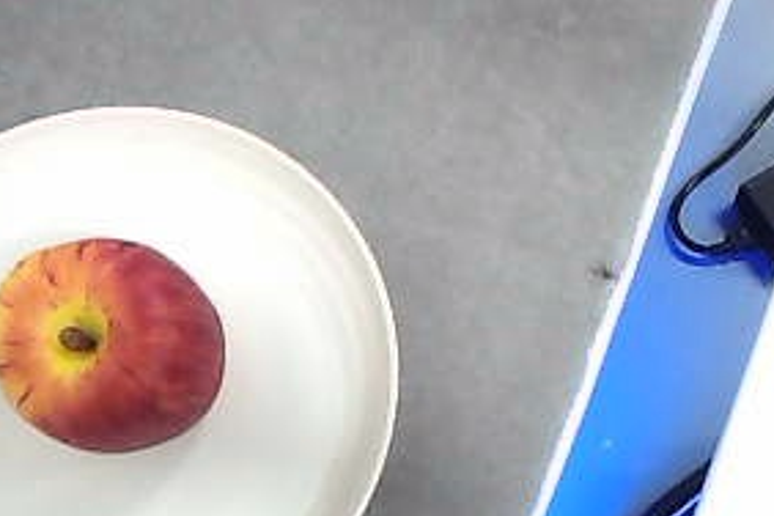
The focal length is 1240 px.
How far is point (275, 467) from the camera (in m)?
0.43
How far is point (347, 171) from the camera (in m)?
0.46
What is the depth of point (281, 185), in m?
0.44
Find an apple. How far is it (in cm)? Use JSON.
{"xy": [105, 338], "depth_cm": 38.3}
